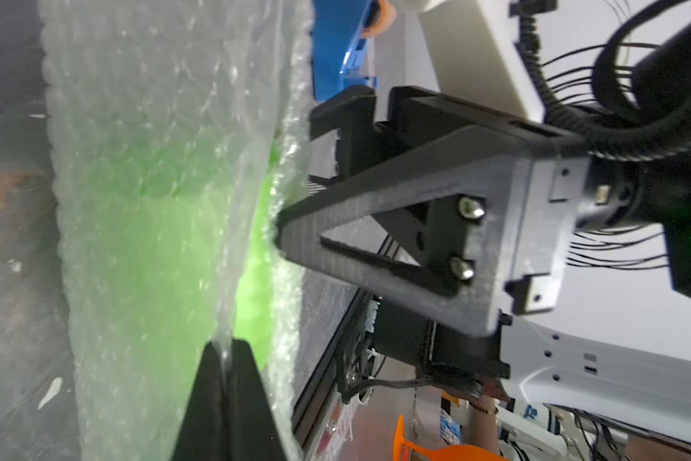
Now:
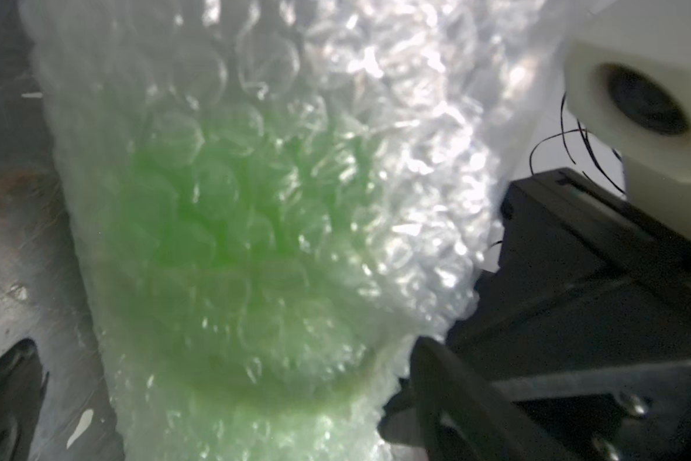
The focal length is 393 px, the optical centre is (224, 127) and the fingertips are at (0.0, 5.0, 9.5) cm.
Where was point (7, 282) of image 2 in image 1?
[7, 255]
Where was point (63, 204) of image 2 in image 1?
[52, 200]
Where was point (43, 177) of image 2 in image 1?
[39, 177]
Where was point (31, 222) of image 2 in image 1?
[28, 210]
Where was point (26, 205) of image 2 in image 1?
[26, 197]
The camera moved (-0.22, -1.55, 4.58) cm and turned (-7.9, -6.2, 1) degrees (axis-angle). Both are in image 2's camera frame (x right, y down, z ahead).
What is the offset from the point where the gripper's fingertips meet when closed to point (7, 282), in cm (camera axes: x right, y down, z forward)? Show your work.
Same point in image 1: (7, 255)
Lens distortion: small
Without the rotation = (7, 255) rotated by (7.9, 6.2, -1) degrees = (67, 196)
Parallax in y = 196 − 282 = -86 px
Pixels from centre = 196 − 127 = 69 px
Depth = (focal length × move down − pixels from centre × move ahead) ÷ parallax = (393 × (-1.55) − 69 × 4.58) ÷ (-86) = (-609.15 − 316.02) ÷ (-86) = -925.17 ÷ (-86) = 10.8 cm
Right of the camera ≈ -6.0 cm
Down from the camera ≈ 4.0 cm
From the fingertips = (right, down, depth) − fingertips = (-6.0, 4.0, 10.8) − (0.0, 5.0, 9.5) = (-6.0, -1.0, 1.3) cm
Between the fingers? no
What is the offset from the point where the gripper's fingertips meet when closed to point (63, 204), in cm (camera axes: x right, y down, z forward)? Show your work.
Same point in image 1: (52, 200)
Lens distortion: small
Without the rotation = (52, 200) rotated by (7.9, 6.2, -1) degrees = (104, 146)
Parallax in y = 146 − 204 = -58 px
Pixels from centre = 146 − 127 = 19 px
Depth = (focal length × move down − pixels from centre × move ahead) ÷ parallax = (393 × (-1.55) − 19 × 4.58) ÷ (-58) = (-609.15 − 87.02) ÷ (-58) = -696.17 ÷ (-58) = 12.0 cm
Right of the camera ≈ -4.9 cm
Down from the camera ≈ 2.2 cm
From the fingertips = (right, down, depth) − fingertips = (-4.9, 2.2, 12.0) − (0.0, 5.0, 9.5) = (-4.9, -2.8, 2.5) cm
Between the fingers? no
